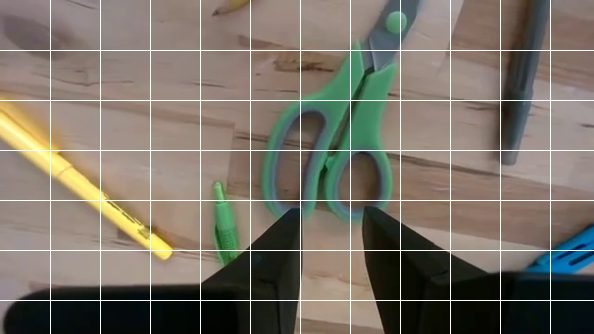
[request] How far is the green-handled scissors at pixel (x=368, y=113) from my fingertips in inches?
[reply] Approx. 2.7 in
